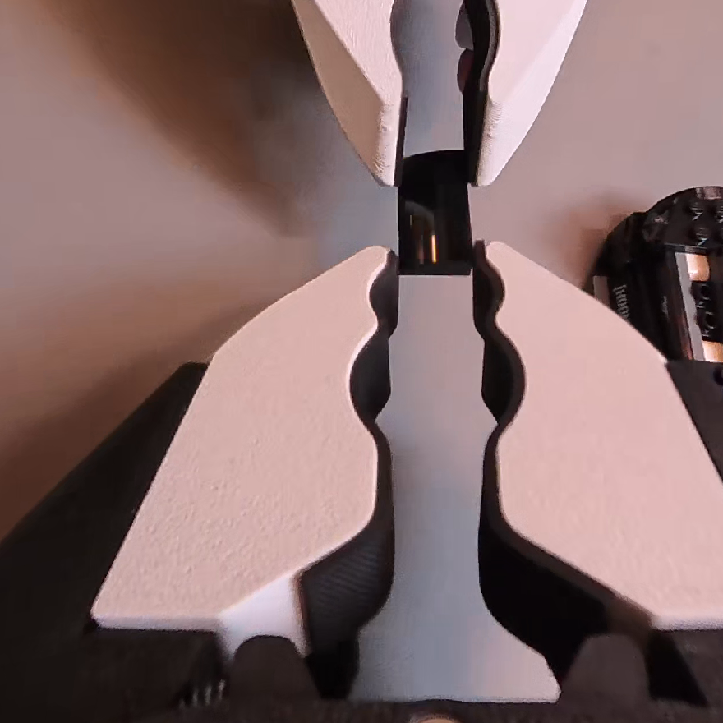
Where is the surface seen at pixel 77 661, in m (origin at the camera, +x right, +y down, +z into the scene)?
(-0.025, 0.026, 0.066)

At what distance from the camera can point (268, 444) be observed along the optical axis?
8.6 cm

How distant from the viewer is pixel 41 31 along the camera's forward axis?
0.194 m

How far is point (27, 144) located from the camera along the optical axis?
0.603ft

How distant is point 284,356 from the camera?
0.099 metres

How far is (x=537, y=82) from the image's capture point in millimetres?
138

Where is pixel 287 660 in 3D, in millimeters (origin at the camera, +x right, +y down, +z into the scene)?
(-6, 26, 63)

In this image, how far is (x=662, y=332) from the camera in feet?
0.556

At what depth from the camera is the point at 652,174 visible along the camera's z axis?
0.675 feet

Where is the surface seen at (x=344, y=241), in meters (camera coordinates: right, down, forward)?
(-0.003, -0.035, 0.186)

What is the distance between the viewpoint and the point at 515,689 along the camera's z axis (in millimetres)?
157

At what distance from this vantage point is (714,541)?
0.068 meters
